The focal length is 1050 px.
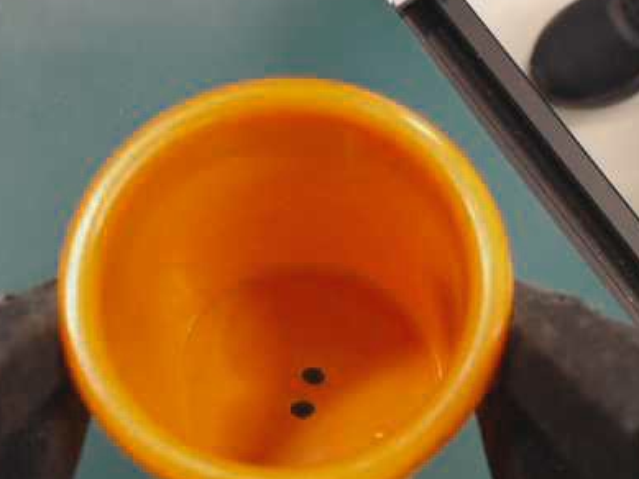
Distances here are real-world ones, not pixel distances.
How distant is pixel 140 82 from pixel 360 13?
51 millimetres

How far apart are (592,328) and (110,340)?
0.198ft

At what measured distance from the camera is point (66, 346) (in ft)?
0.428

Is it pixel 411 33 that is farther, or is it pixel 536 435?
pixel 411 33

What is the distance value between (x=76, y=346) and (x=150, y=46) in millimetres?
116

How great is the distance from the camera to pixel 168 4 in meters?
0.234

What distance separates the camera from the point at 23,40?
22.9cm

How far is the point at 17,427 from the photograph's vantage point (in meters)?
0.131

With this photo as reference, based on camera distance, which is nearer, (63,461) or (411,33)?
(63,461)

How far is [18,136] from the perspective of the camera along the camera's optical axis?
0.721ft

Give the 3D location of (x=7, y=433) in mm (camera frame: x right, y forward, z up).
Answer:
(-39, 128, -24)

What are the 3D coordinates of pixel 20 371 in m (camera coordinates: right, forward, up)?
(-0.037, 0.126, -0.016)

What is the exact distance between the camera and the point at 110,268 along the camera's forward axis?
138 millimetres

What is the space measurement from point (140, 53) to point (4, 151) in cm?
3.7

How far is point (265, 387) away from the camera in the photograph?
16.8cm

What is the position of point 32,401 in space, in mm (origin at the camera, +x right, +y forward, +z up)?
(-38, 136, -21)

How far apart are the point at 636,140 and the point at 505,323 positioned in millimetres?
922

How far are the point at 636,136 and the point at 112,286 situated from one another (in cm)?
92.9

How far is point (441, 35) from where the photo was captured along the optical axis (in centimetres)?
23.9

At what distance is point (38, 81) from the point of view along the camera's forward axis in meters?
0.225
